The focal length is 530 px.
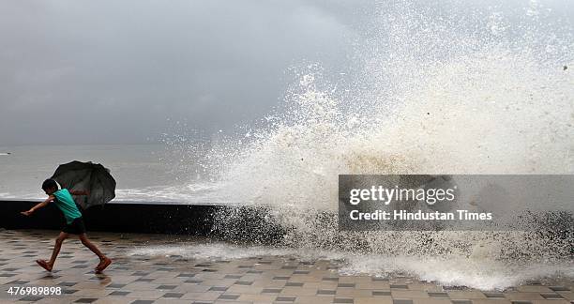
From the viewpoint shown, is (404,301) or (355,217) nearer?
(404,301)

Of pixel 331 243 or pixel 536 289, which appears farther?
pixel 331 243

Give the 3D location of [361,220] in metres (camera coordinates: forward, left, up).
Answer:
(7.52, -1.05, -0.96)

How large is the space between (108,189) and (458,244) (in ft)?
15.5

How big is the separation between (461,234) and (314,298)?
2.48m

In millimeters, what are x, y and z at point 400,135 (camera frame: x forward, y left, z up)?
(8406, -1779, 258)

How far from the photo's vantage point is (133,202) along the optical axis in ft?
30.1

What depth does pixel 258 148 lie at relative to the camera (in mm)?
9680

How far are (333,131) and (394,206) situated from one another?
1.87 metres

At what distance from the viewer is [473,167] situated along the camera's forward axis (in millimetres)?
7438

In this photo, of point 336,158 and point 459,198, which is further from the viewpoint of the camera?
point 336,158

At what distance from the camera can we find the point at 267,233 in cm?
809

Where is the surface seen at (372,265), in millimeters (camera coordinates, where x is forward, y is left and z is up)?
(6480, -1041, -1371)

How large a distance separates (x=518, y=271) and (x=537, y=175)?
1804 millimetres

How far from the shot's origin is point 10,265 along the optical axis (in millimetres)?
6711

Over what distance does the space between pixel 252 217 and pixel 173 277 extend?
2.42 metres

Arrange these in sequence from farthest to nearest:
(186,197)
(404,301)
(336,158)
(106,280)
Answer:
(186,197), (336,158), (106,280), (404,301)

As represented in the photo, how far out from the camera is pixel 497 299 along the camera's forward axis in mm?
4934

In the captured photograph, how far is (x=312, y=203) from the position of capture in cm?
820

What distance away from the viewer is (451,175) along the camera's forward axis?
293 inches

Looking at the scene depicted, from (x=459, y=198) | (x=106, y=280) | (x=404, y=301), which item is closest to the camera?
(x=404, y=301)

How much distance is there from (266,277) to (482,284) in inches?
90.0

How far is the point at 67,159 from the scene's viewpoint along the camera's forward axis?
74438 mm
